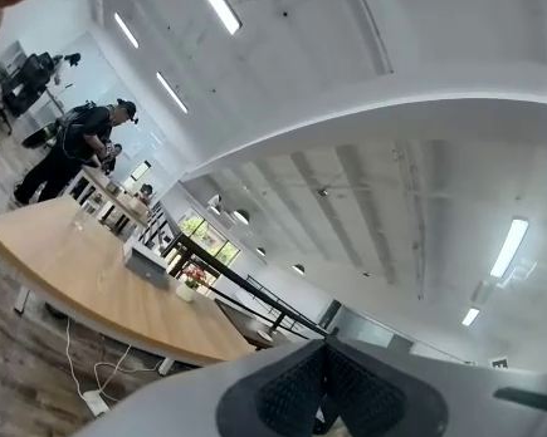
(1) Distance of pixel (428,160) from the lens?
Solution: Depth: 1.927 m.
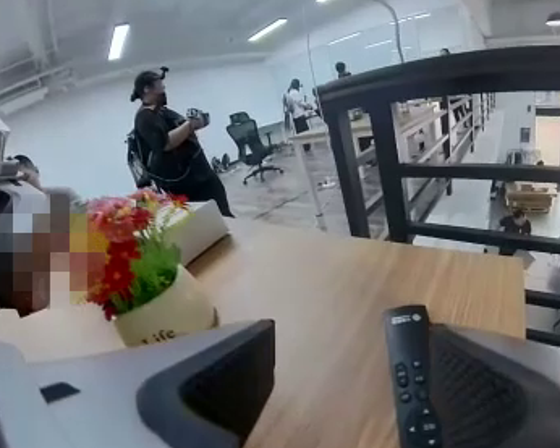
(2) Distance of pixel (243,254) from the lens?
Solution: Depth: 0.461 m.
